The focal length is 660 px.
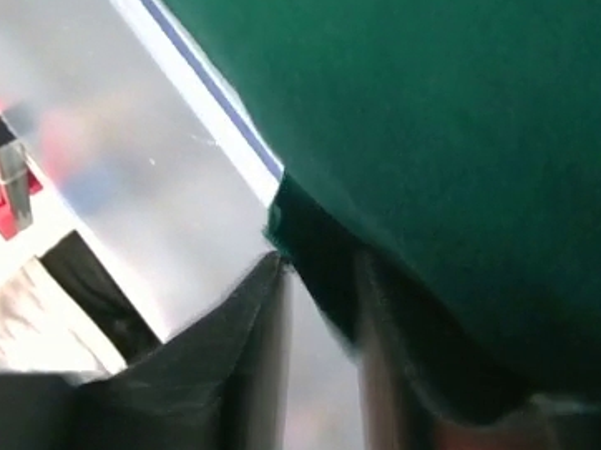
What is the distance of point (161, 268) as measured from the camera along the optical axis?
50.1 cm

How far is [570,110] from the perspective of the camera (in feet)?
0.331

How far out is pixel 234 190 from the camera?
295 mm

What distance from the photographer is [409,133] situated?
0.403 ft

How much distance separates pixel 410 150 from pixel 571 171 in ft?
0.100

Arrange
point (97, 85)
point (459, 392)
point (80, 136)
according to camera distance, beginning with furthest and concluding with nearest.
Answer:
1. point (80, 136)
2. point (97, 85)
3. point (459, 392)

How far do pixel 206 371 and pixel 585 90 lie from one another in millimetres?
69

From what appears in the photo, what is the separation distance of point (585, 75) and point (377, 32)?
0.038 metres

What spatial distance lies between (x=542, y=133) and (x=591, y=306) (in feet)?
0.108

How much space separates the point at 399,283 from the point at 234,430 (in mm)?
47

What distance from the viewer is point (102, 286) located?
1.009 metres

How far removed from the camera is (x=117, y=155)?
16.15 inches

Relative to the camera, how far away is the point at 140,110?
1.072 ft

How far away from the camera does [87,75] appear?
1.186 ft

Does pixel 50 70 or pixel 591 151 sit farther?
pixel 50 70

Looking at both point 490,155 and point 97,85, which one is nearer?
point 490,155

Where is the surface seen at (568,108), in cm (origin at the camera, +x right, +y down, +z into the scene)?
(4.2, -1.8, 10.1)

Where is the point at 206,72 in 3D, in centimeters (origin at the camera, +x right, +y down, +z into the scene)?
(-3.5, -5.7, 24.3)

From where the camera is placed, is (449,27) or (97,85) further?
(97,85)

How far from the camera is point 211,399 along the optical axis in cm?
7.1

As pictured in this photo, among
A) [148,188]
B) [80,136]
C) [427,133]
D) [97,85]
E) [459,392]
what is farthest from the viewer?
[80,136]

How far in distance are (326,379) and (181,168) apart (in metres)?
0.136

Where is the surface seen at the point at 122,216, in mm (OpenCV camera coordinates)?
(-136, -7, 504)
